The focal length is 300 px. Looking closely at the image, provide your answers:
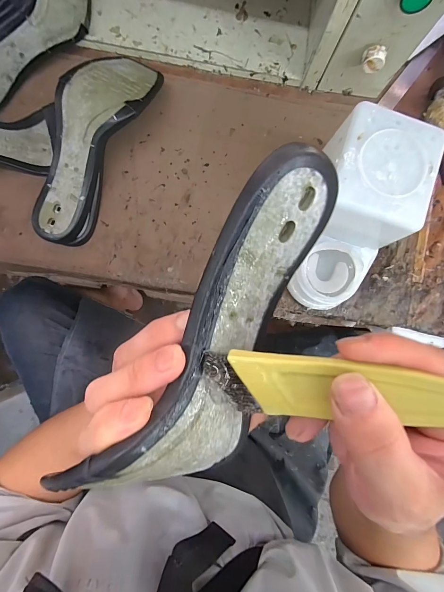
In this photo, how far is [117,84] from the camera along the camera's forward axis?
0.331 meters

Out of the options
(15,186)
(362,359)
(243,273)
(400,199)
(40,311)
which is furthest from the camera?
(40,311)

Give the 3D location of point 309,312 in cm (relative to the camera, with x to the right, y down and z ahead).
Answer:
(11.7, 2.2, 39.8)

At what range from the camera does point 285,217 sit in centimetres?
14.3

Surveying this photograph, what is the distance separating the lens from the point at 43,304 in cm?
46.1

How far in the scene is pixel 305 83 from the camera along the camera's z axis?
0.401 m

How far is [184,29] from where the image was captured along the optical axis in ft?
1.292

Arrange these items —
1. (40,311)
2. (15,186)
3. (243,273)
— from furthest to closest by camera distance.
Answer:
(40,311) → (15,186) → (243,273)

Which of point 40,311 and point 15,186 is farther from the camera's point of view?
point 40,311

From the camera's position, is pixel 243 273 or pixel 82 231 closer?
pixel 243 273

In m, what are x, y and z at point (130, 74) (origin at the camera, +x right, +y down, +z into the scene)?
(-0.106, -0.255, 0.344)

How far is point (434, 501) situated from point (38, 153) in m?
0.484

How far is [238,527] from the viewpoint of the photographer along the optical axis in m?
0.291

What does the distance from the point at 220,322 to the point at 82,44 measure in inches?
17.81

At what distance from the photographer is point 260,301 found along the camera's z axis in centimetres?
16.0

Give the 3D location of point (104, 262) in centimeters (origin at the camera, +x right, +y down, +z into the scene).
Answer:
(-15.0, -4.2, 38.0)

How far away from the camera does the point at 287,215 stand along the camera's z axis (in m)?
0.143

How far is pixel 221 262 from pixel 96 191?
302 millimetres

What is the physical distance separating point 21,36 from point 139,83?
0.150 meters

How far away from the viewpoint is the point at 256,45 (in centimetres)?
40.1

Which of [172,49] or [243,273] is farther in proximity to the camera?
[172,49]

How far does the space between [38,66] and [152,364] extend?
441 mm

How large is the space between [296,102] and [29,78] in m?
0.347
